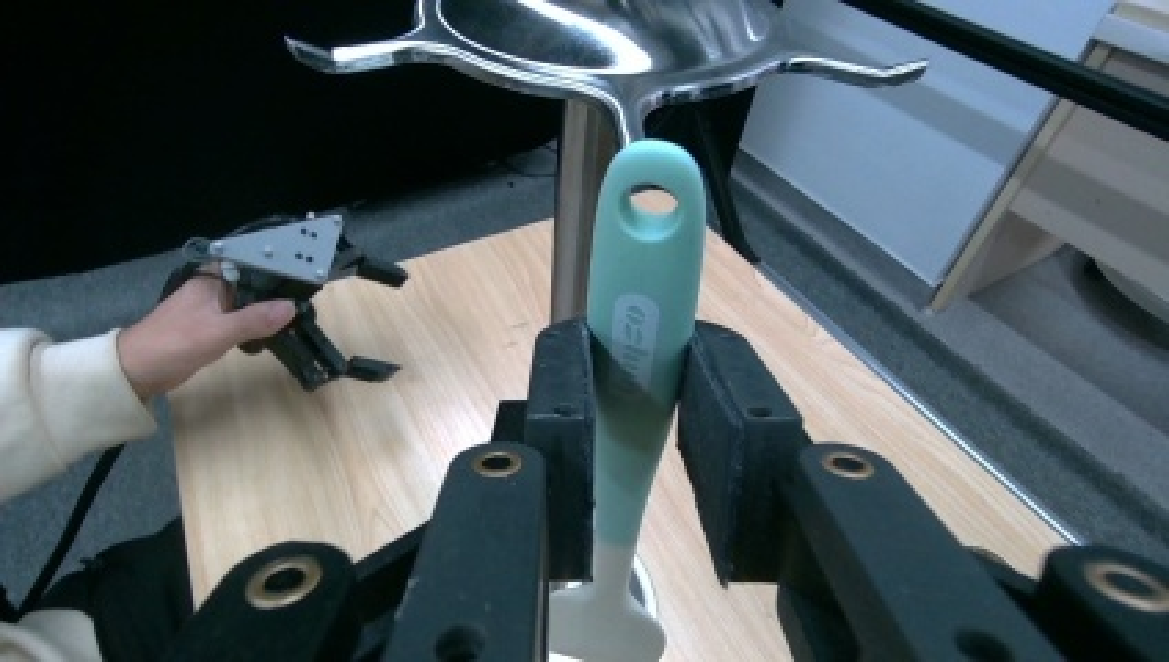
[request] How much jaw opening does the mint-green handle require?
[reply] 0.6 inches
